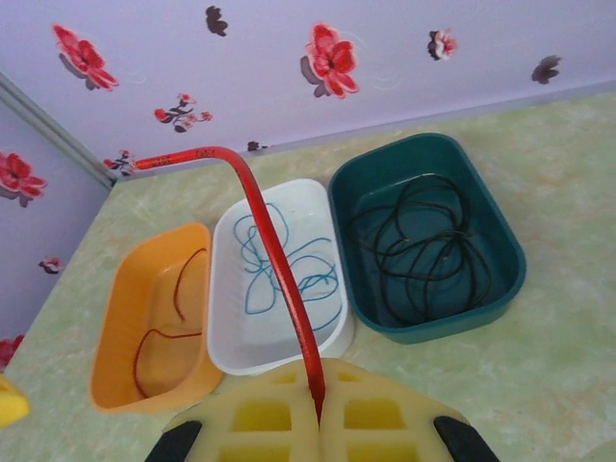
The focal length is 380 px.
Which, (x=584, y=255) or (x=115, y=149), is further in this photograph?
(x=115, y=149)

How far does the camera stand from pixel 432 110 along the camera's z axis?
1.927 feet

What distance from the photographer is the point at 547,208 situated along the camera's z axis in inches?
16.37

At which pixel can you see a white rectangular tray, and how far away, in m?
[226,361], 0.402 m

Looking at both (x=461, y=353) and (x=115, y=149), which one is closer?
(x=461, y=353)

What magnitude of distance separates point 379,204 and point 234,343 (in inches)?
10.09

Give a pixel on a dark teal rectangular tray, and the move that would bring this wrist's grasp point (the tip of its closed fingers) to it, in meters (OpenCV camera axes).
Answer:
[505,265], offset (0.190, -0.004, 0.273)

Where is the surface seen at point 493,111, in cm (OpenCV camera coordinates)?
(26.7, -17.6, 54.3)

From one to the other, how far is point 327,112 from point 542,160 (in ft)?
1.078

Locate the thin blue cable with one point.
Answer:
(302, 287)

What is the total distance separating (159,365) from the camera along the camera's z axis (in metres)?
0.493

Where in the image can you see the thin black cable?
(423, 250)

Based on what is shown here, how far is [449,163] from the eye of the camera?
1.505 ft

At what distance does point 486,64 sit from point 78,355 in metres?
0.733

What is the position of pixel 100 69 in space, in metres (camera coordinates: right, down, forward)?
(-0.362, -0.279, 0.638)

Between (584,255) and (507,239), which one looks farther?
(584,255)

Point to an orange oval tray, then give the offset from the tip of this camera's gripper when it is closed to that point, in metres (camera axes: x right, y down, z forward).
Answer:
(120, 327), offset (-0.259, 0.094, 0.412)

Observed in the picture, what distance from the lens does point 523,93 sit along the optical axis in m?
0.536

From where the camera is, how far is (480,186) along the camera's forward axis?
0.385m

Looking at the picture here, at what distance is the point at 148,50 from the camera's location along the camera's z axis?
23.30 inches

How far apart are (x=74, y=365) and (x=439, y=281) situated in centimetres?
53.8

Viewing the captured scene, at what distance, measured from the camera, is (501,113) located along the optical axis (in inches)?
20.46
